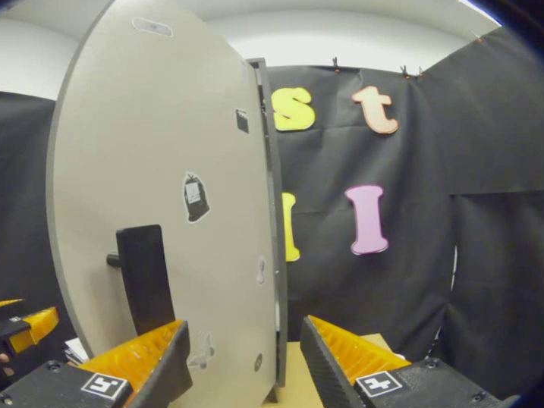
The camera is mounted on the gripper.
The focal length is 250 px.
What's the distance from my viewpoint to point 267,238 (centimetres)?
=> approximately 36.3 centimetres
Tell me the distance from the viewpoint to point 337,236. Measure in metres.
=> approximately 0.782 metres
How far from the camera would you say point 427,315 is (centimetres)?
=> approximately 71.9 centimetres
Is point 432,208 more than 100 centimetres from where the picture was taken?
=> no
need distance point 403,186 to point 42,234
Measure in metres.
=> approximately 1.548 metres
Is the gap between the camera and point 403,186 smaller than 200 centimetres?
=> yes
